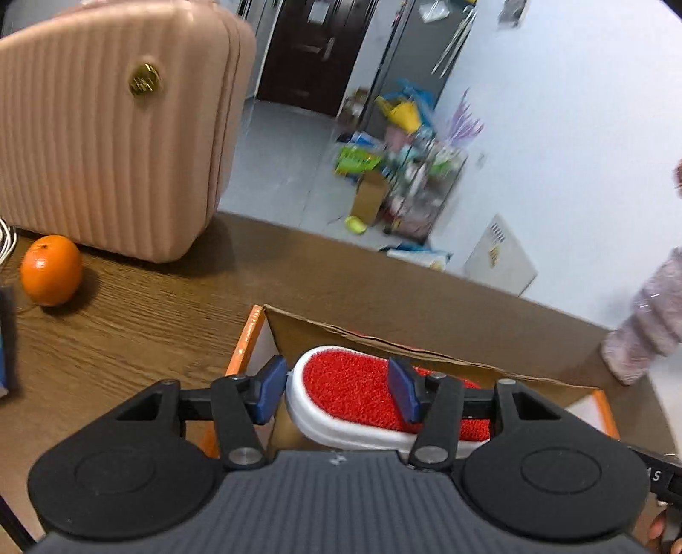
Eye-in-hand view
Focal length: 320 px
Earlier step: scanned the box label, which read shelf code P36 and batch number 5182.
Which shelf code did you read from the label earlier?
P36

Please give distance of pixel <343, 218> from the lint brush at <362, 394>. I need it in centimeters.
196.8 cm

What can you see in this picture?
My gripper is over an open box on a wooden table, with a red-and-white brush-like object between its blue-padded fingers, a ribbed pink case and an orange nearby, and a cluttered hallway behind.

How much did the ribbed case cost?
I can't tell its price from the photo.

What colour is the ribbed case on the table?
Pale pink

